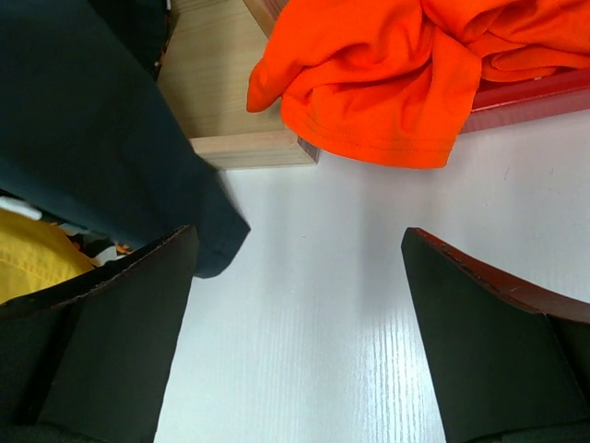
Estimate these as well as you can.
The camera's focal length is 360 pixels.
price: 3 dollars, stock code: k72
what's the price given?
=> 3 dollars
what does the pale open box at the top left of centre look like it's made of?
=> light wood
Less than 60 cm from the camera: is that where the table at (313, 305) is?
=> yes
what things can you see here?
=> orange, dark and yellow cloths, wooden box, red tray or box edge, white surface, gripper fingers
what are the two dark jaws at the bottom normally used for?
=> they're used for gripping and picking things up.
